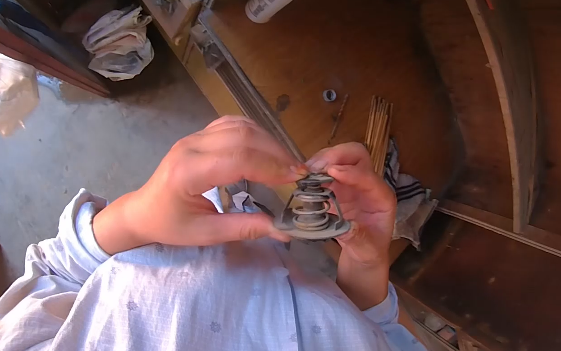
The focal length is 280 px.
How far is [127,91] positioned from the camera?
114.1cm

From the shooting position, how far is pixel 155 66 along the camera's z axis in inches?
46.74

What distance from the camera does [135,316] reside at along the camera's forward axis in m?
0.150

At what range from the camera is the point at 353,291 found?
0.980 feet

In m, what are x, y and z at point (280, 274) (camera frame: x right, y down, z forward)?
(0.000, 0.092, 0.247)

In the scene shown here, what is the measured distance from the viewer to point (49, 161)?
39.69 inches

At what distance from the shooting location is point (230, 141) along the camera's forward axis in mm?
167

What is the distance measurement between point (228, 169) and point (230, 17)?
1.361ft

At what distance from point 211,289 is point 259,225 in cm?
6.4

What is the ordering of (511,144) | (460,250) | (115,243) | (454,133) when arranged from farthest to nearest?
1. (454,133)
2. (460,250)
3. (511,144)
4. (115,243)

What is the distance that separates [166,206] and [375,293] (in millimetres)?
255

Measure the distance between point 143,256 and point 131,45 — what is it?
3.198 ft

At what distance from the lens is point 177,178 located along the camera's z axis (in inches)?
6.27

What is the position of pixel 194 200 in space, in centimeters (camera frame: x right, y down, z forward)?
(-5.5, 1.6, 17.0)

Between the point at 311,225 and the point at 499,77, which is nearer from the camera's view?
the point at 311,225

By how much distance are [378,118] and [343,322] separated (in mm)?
519

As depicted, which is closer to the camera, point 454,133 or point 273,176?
point 273,176

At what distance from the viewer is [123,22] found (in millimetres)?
771

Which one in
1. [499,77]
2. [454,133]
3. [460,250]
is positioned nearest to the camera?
[499,77]

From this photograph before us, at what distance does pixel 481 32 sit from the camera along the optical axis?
306 mm

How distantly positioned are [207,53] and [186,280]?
0.605m

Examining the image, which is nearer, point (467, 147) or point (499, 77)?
point (499, 77)

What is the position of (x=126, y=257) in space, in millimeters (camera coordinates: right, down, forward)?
(-135, 72, 209)
